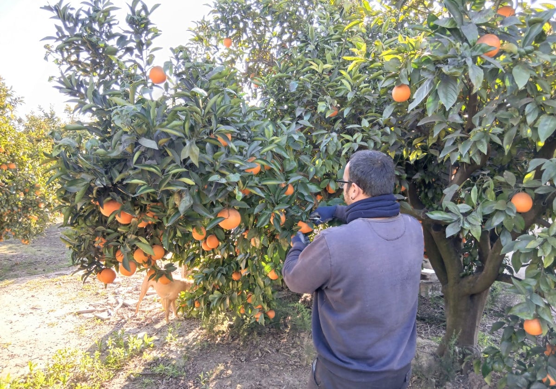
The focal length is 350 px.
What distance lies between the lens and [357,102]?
2262 millimetres

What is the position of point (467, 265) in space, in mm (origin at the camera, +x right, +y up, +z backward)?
(1717, -645, -3145)

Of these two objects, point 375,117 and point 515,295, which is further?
point 515,295

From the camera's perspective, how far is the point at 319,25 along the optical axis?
314 cm

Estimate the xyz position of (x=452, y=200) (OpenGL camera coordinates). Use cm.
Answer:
(126, -4, -251)

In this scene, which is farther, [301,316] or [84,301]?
[84,301]

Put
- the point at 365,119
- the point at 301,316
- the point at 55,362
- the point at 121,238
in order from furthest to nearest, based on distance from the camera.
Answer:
1. the point at 301,316
2. the point at 55,362
3. the point at 365,119
4. the point at 121,238

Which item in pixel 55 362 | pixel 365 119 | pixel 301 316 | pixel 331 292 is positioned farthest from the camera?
pixel 301 316

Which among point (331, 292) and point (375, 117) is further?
point (375, 117)

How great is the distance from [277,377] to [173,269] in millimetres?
1510

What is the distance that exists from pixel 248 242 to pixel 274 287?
6.39 ft

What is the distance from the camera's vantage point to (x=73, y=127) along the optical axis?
151 centimetres

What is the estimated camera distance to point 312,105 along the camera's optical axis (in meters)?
2.46

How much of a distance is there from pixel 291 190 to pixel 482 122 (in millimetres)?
1011

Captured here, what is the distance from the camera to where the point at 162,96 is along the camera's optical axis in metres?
1.57

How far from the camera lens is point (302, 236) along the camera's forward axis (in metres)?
1.69

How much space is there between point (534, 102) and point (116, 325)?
13.8ft

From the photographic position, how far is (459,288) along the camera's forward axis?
267 cm

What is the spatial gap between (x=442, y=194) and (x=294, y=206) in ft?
4.99

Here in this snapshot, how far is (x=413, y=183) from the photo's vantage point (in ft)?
9.27

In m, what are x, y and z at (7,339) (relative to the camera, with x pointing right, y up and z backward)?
(-2.81, -1.50, -3.60)

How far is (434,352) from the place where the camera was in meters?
2.95

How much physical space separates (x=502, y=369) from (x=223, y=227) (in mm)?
1910
